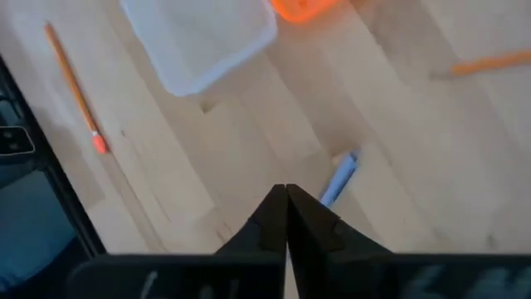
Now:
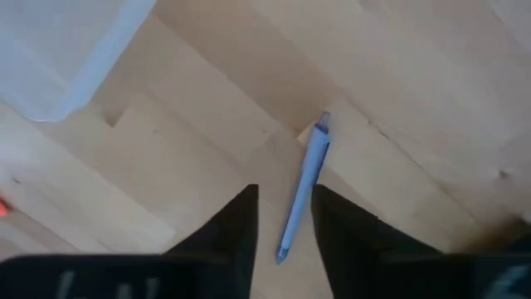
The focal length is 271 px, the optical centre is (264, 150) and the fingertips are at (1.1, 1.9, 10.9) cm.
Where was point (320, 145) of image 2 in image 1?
[347, 169]
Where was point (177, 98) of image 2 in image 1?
[257, 107]
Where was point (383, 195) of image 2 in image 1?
[388, 226]
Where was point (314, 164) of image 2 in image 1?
[339, 182]
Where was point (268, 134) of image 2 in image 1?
[311, 151]
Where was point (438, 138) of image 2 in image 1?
[439, 191]
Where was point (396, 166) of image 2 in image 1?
[402, 204]
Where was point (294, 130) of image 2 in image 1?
[331, 153]
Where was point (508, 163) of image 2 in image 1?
[495, 229]
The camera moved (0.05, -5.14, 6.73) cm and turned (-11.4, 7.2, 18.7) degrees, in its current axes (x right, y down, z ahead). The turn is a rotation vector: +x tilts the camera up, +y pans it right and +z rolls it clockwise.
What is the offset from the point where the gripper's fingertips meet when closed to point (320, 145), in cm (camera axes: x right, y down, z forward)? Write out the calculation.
In image 1: (347, 169)
Lens distortion: small
With the camera's turn undone = (347, 169) rotated by (11.4, -7.2, -18.7) degrees = (305, 94)
Parallax in y = 94 - 145 = -51 px
Pixels from centre = 94 - 150 = -56 px
Depth = (focal length * move down - pixels from centre * move ahead) / parallax = (271 * (-5.14) - (-56) * 6.73) / (-51) = (-1392.94 - (-376.88)) / (-51) = -1016.06 / (-51) = 19.9 cm
Right of the camera = (x - centre x) * depth / focal length = (320 - 264) * 19.9 / 271 = 4.1 cm
Down from the camera = (y - centre y) * depth / focal length = (145 - 150) * 19.9 / 271 = -0.4 cm
From the fingertips = (right, down, depth) - fingertips = (4.1, -0.4, 19.9) - (1.1, 1.9, 10.9) = (3.0, -2.3, 9.0) cm
Between the fingers? no
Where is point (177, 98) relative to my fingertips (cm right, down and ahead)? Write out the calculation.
In image 1: (257, 107)
Lens distortion: small
With the camera's turn undone = (257, 107) rotated by (11.4, -7.2, -18.7) degrees = (198, 60)
Parallax in y = 60 - 98 = -38 px
Pixels from centre = 60 - 150 = -90 px
Depth = (focal length * move down - pixels from centre * move ahead) / parallax = (271 * (-5.14) - (-90) * 6.73) / (-38) = (-1392.94 - (-605.7)) / (-38) = -787.24 / (-38) = 20.7 cm
Right of the camera = (x - centre x) * depth / focal length = (177 - 264) * 20.7 / 271 = -6.6 cm
Down from the camera = (y - centre y) * depth / focal length = (98 - 150) * 20.7 / 271 = -4.0 cm
From the fingertips = (right, down, depth) - fingertips = (-6.6, -4.0, 20.7) - (1.1, 1.9, 10.9) = (-7.7, -5.9, 9.8) cm
Between the fingers? no
